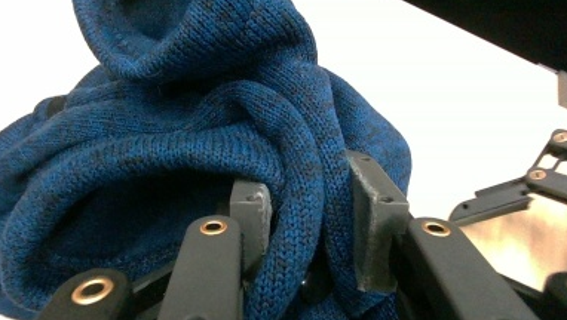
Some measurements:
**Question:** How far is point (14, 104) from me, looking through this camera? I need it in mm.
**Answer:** 178 millimeters

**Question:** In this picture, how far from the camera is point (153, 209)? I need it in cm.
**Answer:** 10.4 centimeters

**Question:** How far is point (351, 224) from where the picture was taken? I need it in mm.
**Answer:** 89 millimeters

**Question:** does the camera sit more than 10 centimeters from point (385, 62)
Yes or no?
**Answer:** Yes

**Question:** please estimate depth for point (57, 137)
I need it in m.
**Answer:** 0.094 meters

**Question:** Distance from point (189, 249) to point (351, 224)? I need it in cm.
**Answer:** 4.5 centimeters

